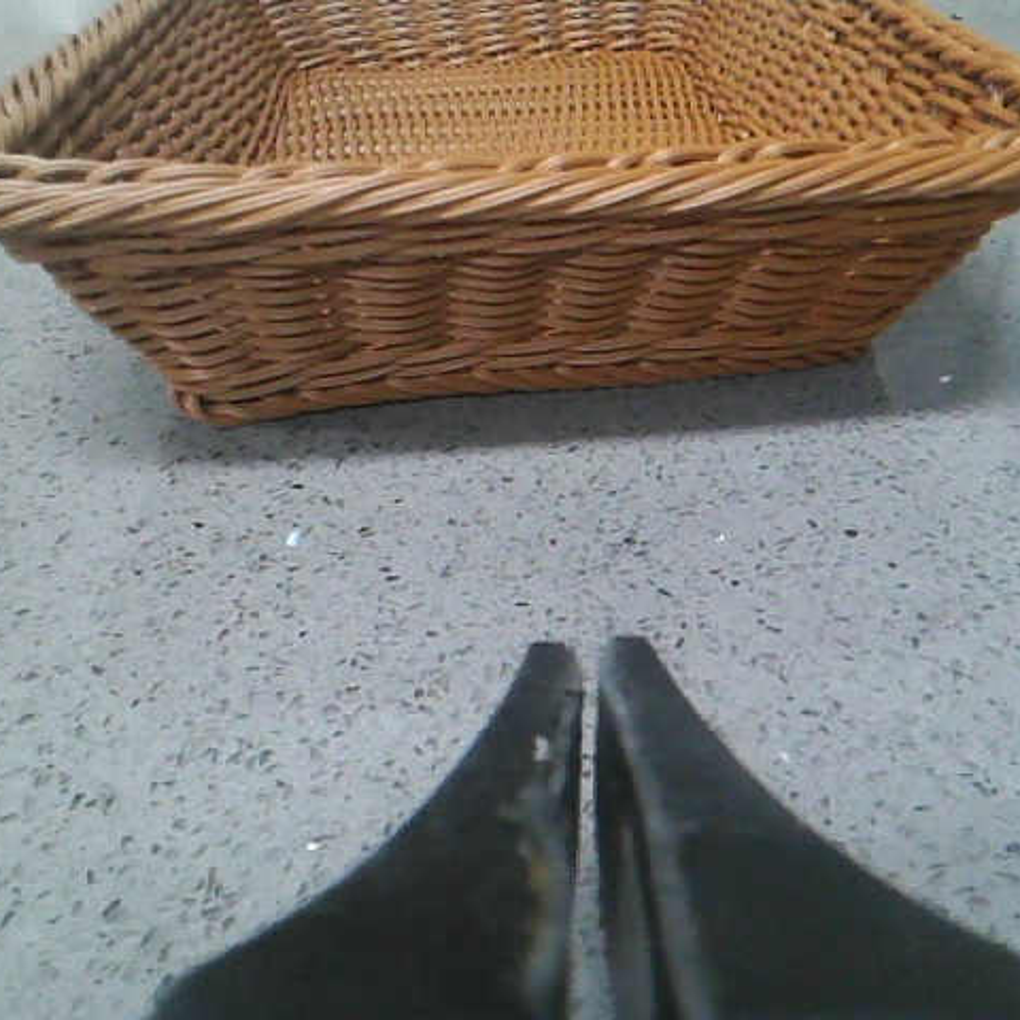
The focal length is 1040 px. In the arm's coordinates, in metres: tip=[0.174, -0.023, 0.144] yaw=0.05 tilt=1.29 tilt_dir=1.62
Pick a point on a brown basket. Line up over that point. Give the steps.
Brown basket: at (324, 202)
Going straight down, the gripper lands at: (572, 956)
Gap right in the picture ~ -0.046 m
Gap up in the picture ~ 0.105 m
Picture right, in the arm's axes = (cos(yaw), sin(yaw)) = (cos(0.05), sin(0.05)) = (0.999, 0.050)
Picture up, in the arm's axes = (-sin(yaw), cos(yaw)) = (-0.050, 0.999)
Move = gap right * picture right + gap up * picture up = -0.046 * (0.999, 0.050) + 0.105 * (-0.050, 0.999) = (-0.051, 0.103) m
Goal = tip + move = (0.174, -0.023) + (-0.051, 0.103) = (0.123, 0.080) m
Distance to move = sqrt((-0.051)**2 + 0.103**2) = 0.115 m
Lined up to begin with (within 0.02 m)? 0.115 >= 0.02, so no
